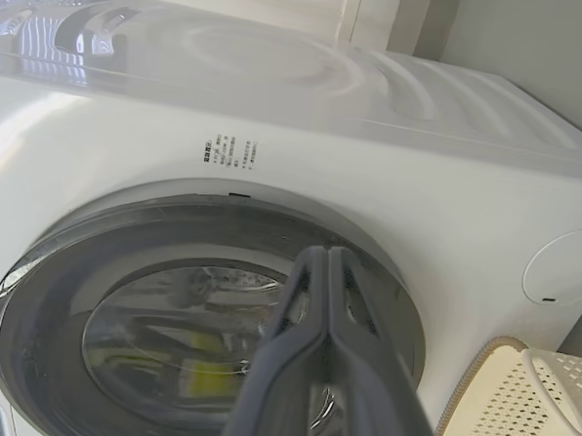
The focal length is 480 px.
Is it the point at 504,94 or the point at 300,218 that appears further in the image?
the point at 504,94

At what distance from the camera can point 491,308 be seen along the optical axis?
522 mm

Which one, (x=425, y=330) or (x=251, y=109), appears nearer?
(x=251, y=109)

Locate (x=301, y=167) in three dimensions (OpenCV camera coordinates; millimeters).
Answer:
(10, -45, 418)

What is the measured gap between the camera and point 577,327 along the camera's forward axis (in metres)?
0.569

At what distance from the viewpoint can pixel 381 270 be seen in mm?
431

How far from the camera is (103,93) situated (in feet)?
1.255

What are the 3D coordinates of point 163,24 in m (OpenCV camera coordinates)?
(-0.156, -0.237, 0.574)

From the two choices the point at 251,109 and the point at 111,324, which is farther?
the point at 111,324

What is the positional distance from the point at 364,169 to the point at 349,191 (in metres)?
0.026

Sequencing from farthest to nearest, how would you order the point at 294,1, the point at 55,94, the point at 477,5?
1. the point at 294,1
2. the point at 477,5
3. the point at 55,94

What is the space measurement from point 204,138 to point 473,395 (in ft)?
1.474

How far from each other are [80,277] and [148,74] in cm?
19.5

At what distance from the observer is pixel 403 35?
1.064m

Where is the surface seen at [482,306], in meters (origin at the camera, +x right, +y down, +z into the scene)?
(0.212, 0.098, 0.520)

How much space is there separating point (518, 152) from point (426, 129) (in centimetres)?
9.5

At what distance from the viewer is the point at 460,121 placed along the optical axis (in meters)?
0.508

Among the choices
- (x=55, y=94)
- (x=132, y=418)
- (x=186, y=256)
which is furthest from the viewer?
(x=132, y=418)

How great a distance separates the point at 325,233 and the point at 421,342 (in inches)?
6.87

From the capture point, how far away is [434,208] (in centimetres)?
44.7

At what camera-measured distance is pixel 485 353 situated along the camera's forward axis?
55.1 cm

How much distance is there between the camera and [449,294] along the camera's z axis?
509mm

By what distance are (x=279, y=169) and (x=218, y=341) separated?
26.1 cm
